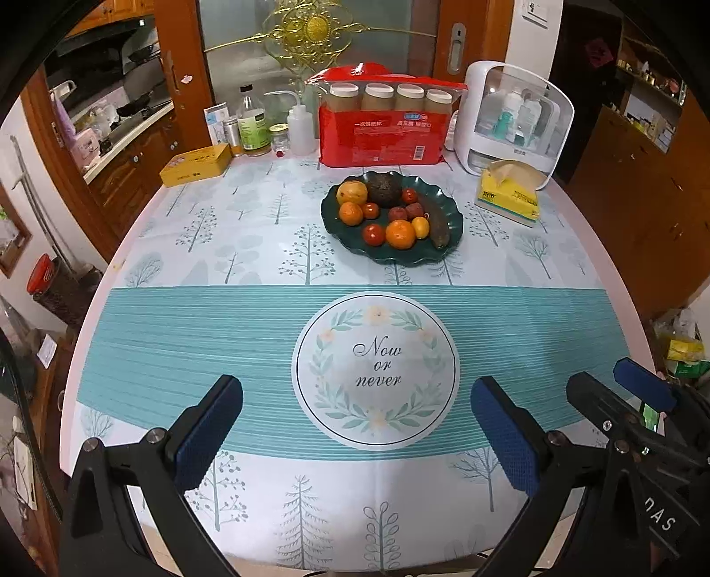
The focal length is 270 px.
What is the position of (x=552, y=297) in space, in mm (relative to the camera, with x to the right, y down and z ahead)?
(339, -5, 377)

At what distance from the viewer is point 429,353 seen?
1.076 feet

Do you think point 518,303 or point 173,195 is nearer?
point 518,303

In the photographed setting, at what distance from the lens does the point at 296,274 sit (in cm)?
39.3

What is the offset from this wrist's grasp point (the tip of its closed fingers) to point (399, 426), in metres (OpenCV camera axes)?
(0.052, 0.106, 0.149)

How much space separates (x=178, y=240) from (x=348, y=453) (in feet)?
1.537

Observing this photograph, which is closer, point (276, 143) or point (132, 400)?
point (132, 400)

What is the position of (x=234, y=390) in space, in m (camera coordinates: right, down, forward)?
(-0.049, 0.037, 0.102)

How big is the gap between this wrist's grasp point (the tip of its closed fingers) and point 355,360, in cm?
19.6

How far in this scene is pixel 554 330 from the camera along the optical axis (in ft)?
1.124

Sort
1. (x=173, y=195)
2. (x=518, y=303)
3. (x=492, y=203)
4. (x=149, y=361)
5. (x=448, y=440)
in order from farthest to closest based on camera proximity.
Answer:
1. (x=173, y=195)
2. (x=492, y=203)
3. (x=518, y=303)
4. (x=149, y=361)
5. (x=448, y=440)

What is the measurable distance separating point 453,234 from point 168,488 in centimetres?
45.6

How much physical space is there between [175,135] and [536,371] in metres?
2.274

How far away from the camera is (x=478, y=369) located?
1.033 feet

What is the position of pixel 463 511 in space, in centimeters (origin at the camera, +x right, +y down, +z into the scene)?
(12.3, 23.5, 21.9)

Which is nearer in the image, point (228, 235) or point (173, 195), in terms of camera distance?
point (228, 235)

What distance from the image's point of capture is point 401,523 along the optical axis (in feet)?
0.710

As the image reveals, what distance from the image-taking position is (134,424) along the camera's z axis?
25.4 centimetres

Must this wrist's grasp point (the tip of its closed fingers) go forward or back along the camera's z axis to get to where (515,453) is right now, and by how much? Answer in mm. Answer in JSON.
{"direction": "back", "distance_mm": 64}

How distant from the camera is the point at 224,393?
93 mm

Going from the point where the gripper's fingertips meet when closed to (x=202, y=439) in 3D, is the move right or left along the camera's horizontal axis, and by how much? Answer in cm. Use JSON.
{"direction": "left", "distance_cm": 5.1}

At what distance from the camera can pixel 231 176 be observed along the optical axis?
55.6cm

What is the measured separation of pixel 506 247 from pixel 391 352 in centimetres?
30.3

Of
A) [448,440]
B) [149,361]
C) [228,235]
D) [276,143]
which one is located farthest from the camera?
[276,143]

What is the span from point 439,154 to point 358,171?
0.202 meters

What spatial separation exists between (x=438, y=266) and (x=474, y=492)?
322 mm

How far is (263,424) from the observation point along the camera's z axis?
0.276m
